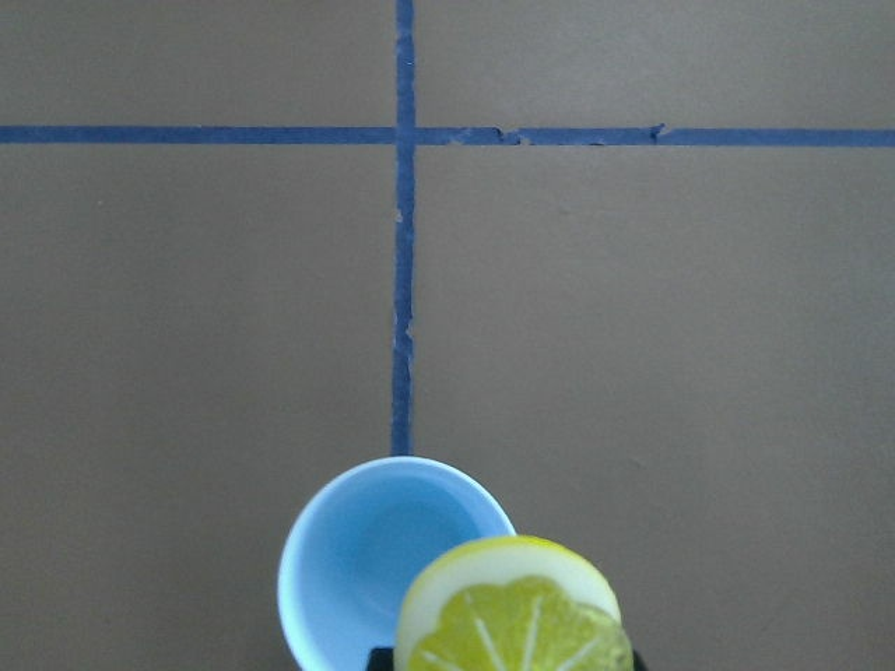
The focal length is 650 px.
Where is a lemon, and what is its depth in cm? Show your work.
Location: (508, 601)
Edge pixels: (403, 603), (617, 603)
Size in the image = 617 − 403 = 214 px
Actual size ≈ 4.0 cm
Distance from the camera = focal length × actual size / size in the image = 650 × 4.0 / 214 = 12.1 cm
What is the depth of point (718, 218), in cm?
32.2
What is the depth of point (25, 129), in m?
0.328
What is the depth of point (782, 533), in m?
0.288
